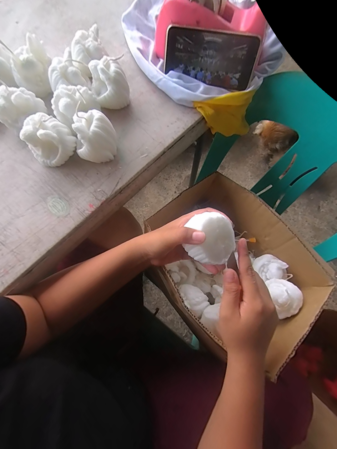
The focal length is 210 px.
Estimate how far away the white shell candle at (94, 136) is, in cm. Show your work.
Endpoints: (94, 109), (94, 162)
Physical span ≈ 8.0 cm
Span in the image = 162 − 109 = 53 px
Distance = focal length × physical span ÷ span in the image = 210 × 8.0 ÷ 53 = 31.7 cm
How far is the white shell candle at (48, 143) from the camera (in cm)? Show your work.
Endpoints: (27, 117), (68, 159)
Physical span ≈ 8.7 cm
Span in the image = √((68 − 27)² + (159 − 117)²) = 59 px
Distance = focal length × physical span ÷ span in the image = 210 × 8.7 ÷ 59 = 31.0 cm
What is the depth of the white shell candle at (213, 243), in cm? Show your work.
Endpoints: (211, 211), (211, 265)
Physical span ≈ 6.9 cm
Span in the image = 265 − 211 = 54 px
Distance = focal length × physical span ÷ span in the image = 210 × 6.9 ÷ 54 = 26.8 cm
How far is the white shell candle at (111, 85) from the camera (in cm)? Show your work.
Endpoints: (109, 56), (109, 109)
Physical span ≈ 8.7 cm
Span in the image = 109 − 56 = 53 px
Distance = focal length × physical span ÷ span in the image = 210 × 8.7 ÷ 53 = 34.5 cm
